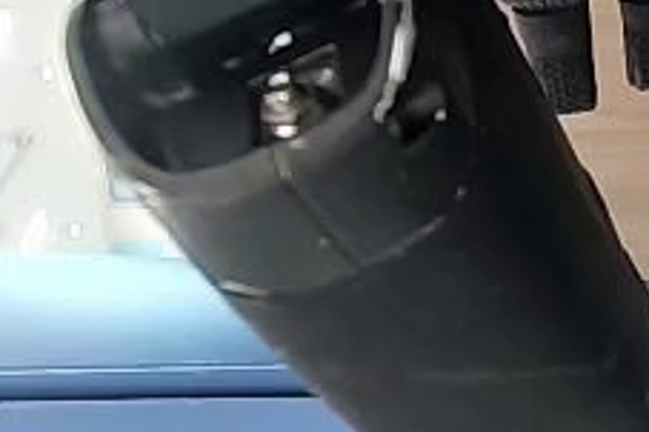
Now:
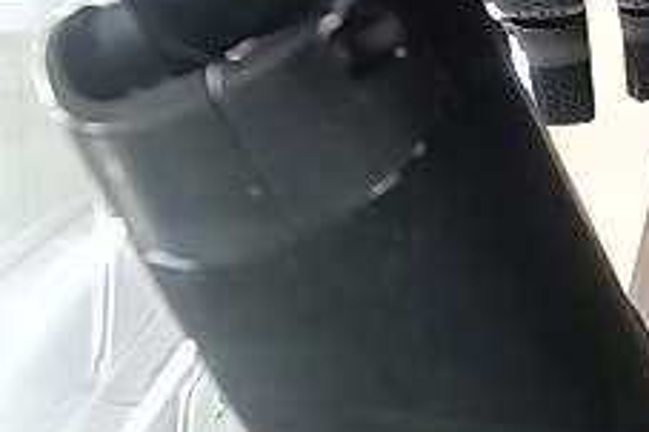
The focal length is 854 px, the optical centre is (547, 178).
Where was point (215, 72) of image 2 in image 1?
moved
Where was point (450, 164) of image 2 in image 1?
on the gripper
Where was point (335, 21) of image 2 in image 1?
moved
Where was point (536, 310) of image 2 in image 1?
on the gripper
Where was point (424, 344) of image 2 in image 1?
on the gripper
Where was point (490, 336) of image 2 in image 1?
on the gripper
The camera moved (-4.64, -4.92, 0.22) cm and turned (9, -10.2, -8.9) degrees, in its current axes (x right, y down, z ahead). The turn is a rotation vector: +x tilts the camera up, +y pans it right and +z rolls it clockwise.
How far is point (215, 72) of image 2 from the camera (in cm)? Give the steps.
Same point in image 1: it moved, so can't triangulate
Depth: about 5.8 cm
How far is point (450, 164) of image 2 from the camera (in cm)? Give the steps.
Same point in image 1: it moves with the camera, so can't triangulate
Depth: about 6.4 cm
